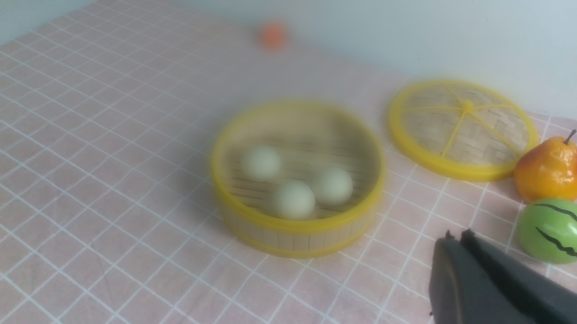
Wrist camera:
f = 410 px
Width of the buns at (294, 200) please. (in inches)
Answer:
About 2.0 inches
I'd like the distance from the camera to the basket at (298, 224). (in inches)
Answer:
About 17.5 inches
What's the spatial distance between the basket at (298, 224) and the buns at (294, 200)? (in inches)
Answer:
About 1.2 inches
